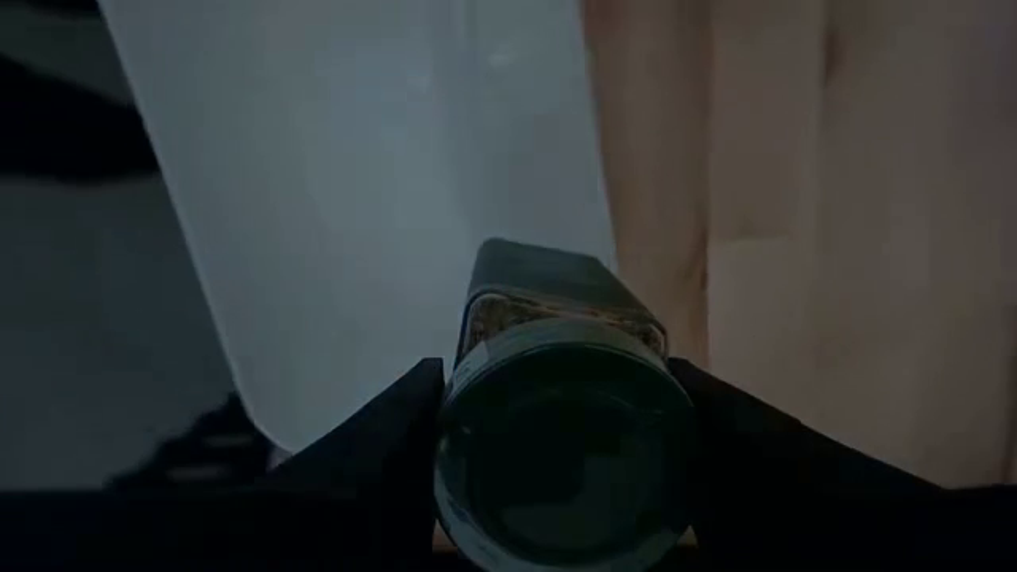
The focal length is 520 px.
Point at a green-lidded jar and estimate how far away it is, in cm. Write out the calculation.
Location: (566, 442)
Opposite edges: (445, 401), (690, 419)
Size in pixels = √((690 − 445)² + (419 − 401)²) = 246 px
Actual size ≈ 3.9 cm
Depth = focal length × actual size ÷ size in pixels = 520 × 3.9 ÷ 246 = 8.2 cm
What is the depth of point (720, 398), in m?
0.085
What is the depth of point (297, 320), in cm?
25.6
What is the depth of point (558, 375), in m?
0.080
